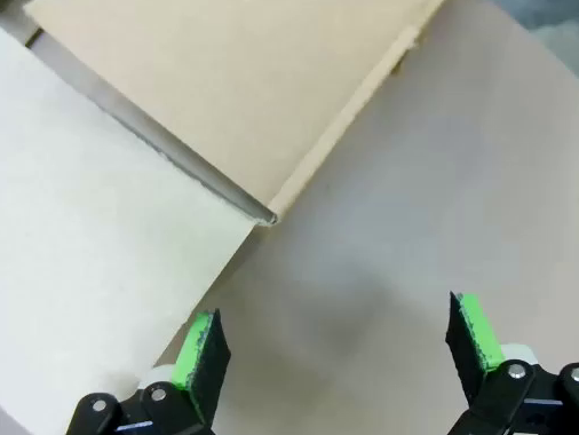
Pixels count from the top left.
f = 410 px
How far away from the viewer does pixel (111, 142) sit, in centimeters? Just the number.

13.7

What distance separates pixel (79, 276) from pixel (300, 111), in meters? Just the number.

0.096

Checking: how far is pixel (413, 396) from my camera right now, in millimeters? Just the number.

238

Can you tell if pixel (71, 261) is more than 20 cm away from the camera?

No

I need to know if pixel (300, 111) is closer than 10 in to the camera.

Yes

